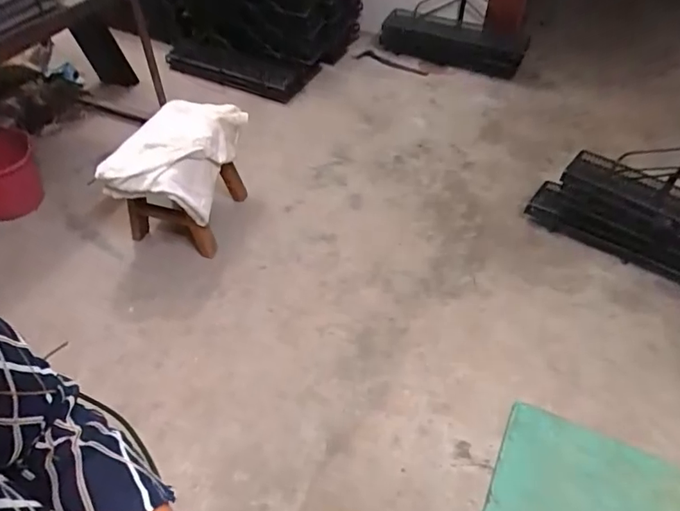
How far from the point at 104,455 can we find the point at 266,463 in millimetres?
794

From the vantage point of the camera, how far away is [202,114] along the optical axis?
1.487 m

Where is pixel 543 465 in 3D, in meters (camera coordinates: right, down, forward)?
(0.185, 0.190, 0.455)

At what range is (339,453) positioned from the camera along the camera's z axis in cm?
108.4

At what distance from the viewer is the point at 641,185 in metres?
1.393

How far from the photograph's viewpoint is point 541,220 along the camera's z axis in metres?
1.531

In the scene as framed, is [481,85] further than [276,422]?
Yes

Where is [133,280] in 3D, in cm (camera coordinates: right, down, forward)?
(-59.9, 7.4, 145.7)

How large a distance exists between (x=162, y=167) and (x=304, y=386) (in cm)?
65.8

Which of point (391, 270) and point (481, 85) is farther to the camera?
point (481, 85)

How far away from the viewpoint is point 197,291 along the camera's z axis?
1408mm

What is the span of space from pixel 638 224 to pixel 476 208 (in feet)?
1.494

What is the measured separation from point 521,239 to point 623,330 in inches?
15.04

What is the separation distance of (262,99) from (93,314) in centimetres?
118.3

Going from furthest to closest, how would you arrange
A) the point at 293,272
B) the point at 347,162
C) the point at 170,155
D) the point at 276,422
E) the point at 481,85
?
the point at 481,85
the point at 347,162
the point at 293,272
the point at 170,155
the point at 276,422

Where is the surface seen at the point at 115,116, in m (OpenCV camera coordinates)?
(-0.946, -0.585, 2.112)

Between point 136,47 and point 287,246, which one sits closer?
point 287,246

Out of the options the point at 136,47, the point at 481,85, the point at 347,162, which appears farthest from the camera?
the point at 136,47

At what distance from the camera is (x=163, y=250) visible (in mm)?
1515

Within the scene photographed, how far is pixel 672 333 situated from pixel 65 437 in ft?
4.532

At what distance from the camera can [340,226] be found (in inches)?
61.98

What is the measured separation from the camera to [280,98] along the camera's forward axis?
2.098 meters

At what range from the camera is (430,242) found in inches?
58.14
